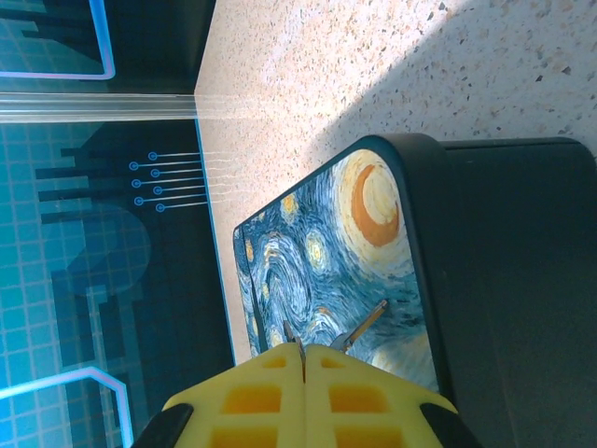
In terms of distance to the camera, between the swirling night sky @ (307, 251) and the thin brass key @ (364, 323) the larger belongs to the swirling night sky.
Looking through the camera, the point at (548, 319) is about 8.3cm away.
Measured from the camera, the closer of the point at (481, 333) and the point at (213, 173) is the point at (481, 333).
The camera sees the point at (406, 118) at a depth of 18.3cm.
